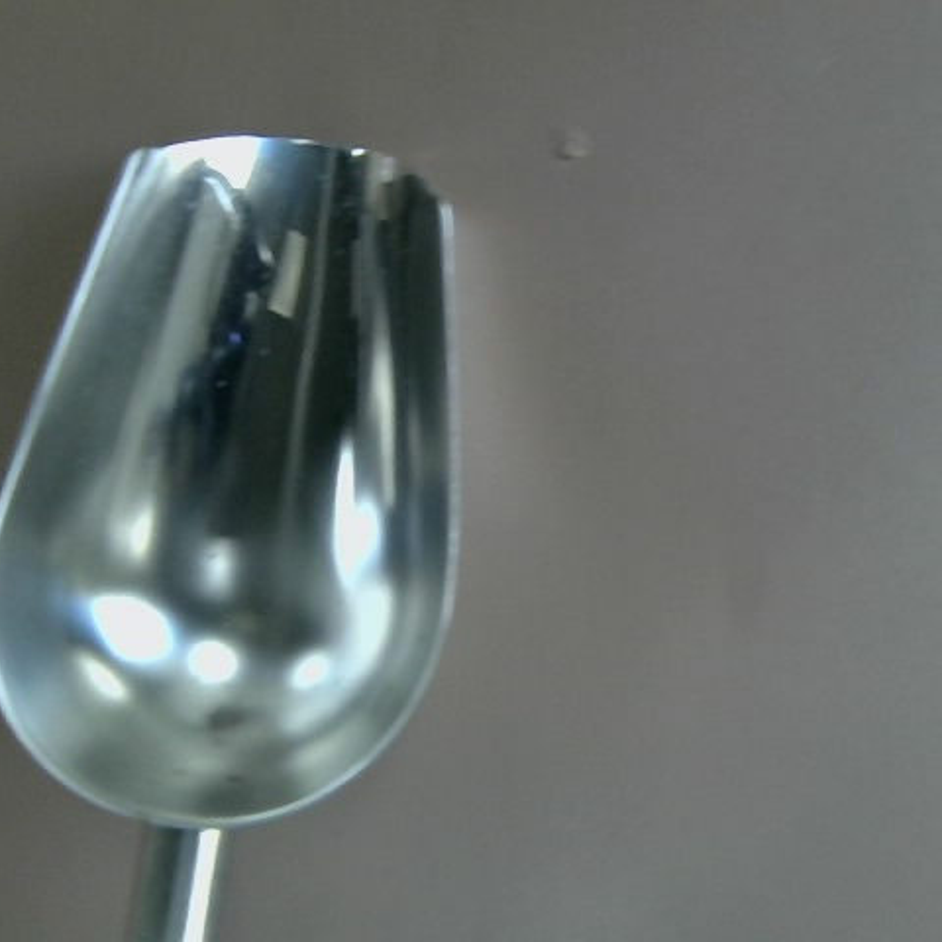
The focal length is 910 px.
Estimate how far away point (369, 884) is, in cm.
24.3
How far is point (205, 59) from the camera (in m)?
0.212
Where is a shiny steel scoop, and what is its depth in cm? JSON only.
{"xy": [216, 570], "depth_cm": 19.7}
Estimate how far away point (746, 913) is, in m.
0.240
